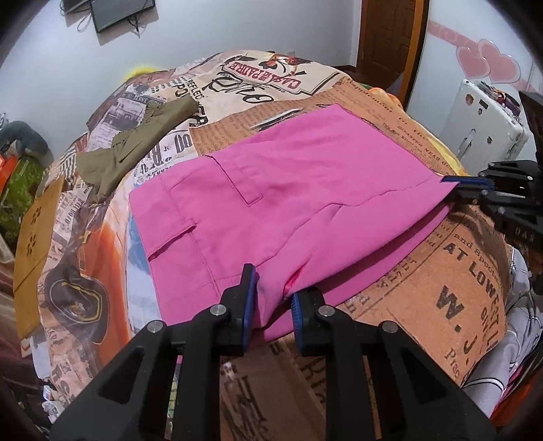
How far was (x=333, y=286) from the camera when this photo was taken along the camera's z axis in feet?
0.382

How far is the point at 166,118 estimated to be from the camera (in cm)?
32.9

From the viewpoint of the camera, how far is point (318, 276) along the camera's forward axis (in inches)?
4.14

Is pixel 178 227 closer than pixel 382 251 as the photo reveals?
No

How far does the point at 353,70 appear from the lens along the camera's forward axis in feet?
6.012

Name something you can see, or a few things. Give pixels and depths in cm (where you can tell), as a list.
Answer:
- white case [485, 122]
- newspaper-print cover [424, 271]: 11.1 cm

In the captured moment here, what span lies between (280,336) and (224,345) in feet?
0.169

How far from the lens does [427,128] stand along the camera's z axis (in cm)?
101.7

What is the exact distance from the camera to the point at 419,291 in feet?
0.333

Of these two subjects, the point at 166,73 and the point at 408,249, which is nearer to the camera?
the point at 408,249

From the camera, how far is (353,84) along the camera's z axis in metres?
0.409

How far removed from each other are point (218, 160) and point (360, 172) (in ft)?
0.497

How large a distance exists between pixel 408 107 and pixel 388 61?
2.793 ft

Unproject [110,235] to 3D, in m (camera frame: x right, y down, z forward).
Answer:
(-0.224, 0.024, 0.223)

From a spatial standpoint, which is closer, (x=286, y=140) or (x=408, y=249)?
(x=408, y=249)

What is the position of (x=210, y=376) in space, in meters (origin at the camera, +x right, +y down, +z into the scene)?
(-0.018, 0.047, 0.047)

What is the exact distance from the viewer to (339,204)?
0.551 ft

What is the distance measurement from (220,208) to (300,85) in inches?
16.73
